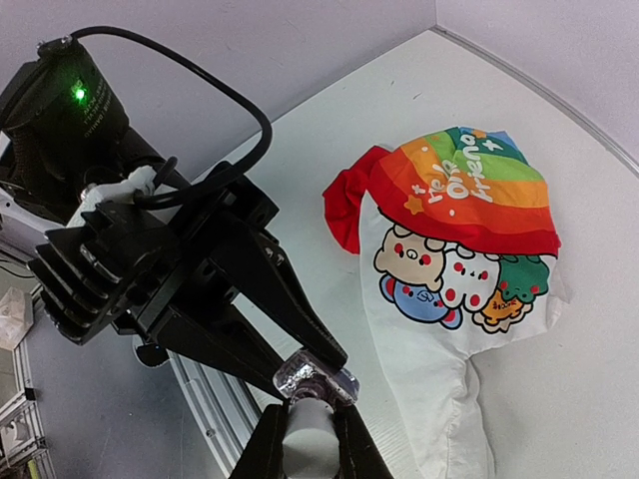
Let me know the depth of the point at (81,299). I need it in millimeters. 70 millimeters.
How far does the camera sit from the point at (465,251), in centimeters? 35.3 centimeters.
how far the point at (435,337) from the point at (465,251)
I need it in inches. 4.0 inches.
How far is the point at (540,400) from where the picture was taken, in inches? 13.1 inches.
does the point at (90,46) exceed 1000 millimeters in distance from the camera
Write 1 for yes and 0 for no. 0
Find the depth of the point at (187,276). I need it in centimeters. 14.3 centimeters.
